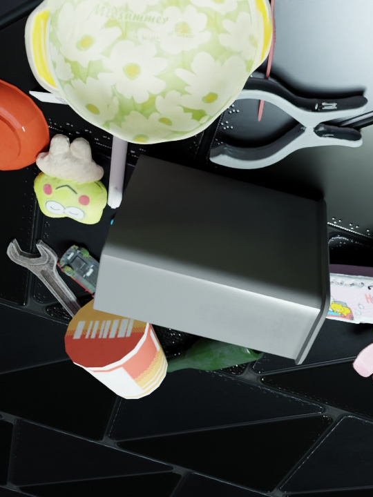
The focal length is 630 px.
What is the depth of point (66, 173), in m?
0.734
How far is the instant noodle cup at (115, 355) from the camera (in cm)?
92.5
